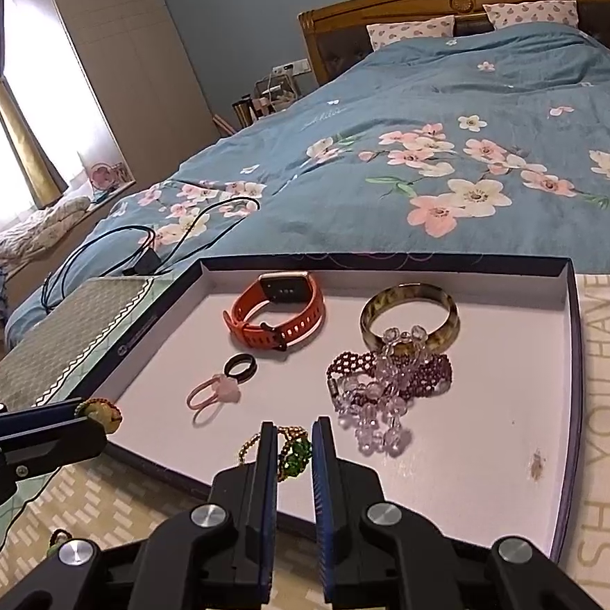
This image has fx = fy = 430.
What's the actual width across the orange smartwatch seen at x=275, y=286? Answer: Roughly 6.8 cm
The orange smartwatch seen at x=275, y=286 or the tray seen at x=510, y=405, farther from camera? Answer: The orange smartwatch
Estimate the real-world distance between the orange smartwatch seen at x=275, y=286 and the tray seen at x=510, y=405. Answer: Roughly 18.8 cm
